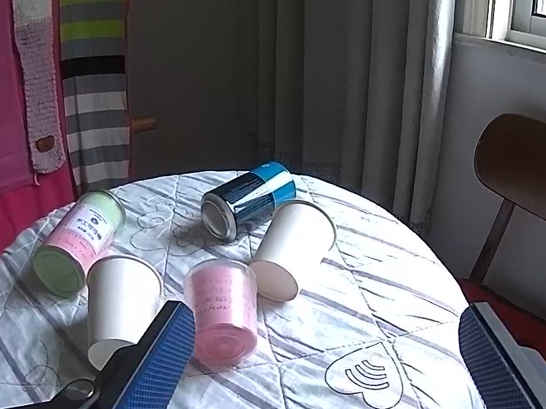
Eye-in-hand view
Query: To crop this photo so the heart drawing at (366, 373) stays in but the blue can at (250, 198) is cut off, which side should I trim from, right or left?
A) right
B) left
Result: B)
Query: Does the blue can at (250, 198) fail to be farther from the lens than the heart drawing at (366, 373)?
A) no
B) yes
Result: A)
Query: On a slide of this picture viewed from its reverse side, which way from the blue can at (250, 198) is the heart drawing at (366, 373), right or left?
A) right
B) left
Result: B)
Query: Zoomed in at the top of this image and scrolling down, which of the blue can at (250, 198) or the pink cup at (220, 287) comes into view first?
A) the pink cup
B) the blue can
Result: B)
